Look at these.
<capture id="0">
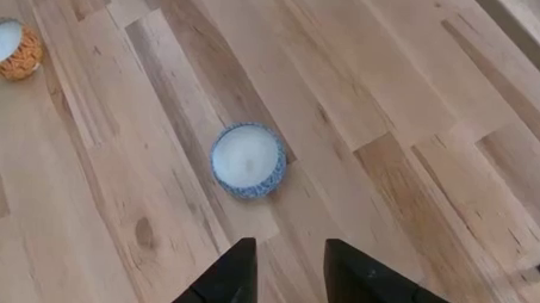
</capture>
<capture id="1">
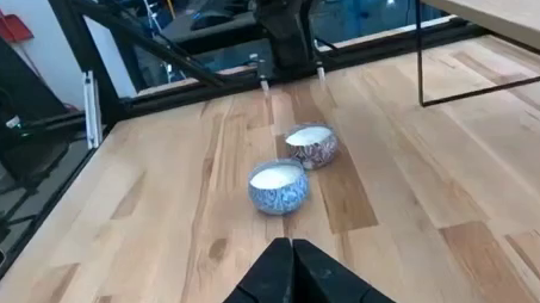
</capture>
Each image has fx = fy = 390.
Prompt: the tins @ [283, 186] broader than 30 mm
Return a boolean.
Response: true

